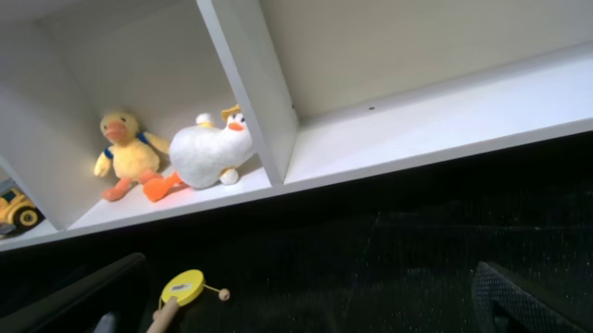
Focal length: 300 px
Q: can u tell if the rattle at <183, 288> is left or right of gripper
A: left
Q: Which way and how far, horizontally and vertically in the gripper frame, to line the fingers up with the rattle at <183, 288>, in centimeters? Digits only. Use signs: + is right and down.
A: [-13.2, 21.3]
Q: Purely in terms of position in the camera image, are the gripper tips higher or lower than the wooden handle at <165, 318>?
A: Higher.
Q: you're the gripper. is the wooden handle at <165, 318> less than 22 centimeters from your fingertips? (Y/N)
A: N.
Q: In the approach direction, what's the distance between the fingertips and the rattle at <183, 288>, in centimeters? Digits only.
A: 16.7
